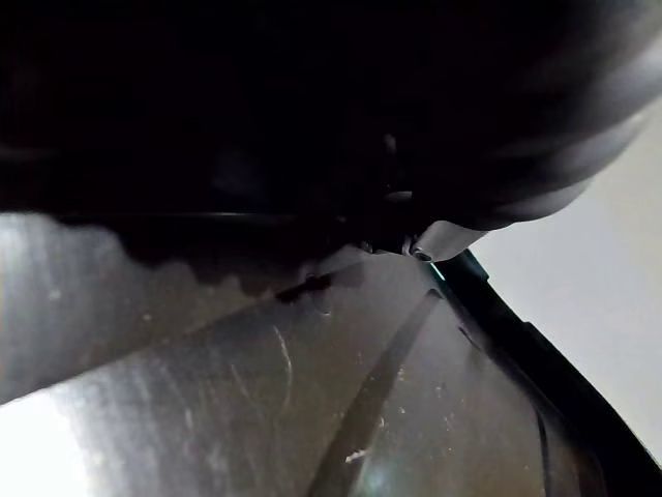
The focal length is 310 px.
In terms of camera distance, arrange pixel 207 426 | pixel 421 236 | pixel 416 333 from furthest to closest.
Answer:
pixel 416 333, pixel 421 236, pixel 207 426

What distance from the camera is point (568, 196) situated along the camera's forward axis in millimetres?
65

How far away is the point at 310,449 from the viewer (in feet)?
0.24

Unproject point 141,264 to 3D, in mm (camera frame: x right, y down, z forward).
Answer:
(-41, 1, 68)

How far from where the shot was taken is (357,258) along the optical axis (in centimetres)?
11.8

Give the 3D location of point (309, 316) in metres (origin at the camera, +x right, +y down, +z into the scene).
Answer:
(-0.007, 0.017, 0.093)

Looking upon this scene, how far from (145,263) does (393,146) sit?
2.30 inches

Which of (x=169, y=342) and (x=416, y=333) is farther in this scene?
(x=416, y=333)

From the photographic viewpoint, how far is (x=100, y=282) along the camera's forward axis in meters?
0.06

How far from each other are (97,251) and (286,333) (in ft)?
0.15

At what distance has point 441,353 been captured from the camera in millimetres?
133

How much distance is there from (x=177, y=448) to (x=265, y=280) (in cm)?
4.2

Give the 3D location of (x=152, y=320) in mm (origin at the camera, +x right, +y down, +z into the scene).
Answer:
(-36, 12, 63)

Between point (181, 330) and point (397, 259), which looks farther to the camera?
point (397, 259)

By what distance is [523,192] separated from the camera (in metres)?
0.06

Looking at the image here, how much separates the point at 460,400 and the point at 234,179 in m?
0.12

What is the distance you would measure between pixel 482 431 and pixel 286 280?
0.10m

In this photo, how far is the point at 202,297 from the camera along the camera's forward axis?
7.3cm

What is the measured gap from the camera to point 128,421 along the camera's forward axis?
0.175 feet

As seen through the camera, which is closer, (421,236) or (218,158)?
(218,158)

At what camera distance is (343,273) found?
111 millimetres

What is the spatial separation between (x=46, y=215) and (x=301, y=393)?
66 millimetres

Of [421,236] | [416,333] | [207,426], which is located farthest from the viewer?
[416,333]
